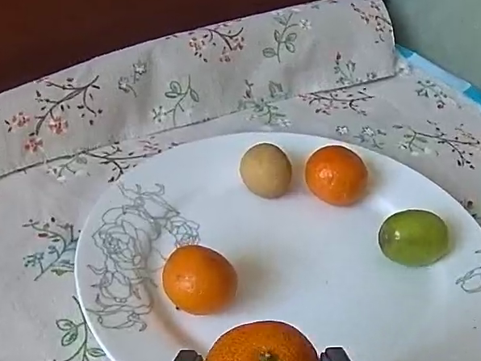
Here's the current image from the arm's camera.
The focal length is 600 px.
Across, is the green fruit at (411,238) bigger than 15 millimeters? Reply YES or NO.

YES

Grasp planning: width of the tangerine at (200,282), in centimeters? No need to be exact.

3 centimeters

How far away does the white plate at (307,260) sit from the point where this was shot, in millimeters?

289 millimeters

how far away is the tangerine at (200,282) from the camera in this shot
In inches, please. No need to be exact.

9 inches

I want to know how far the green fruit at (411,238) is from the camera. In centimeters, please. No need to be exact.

28 centimeters

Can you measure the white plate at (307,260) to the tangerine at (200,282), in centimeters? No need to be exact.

7 centimeters

